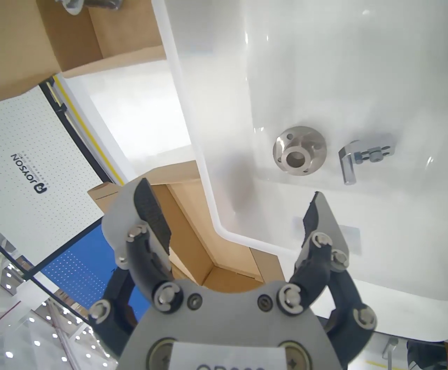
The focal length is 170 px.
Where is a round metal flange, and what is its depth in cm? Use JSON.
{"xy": [299, 151], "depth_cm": 16.8}
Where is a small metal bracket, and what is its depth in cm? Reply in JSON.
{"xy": [364, 154], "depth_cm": 14.4}
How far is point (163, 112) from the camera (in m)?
0.237
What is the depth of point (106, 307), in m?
0.067
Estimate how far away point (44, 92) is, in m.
1.395
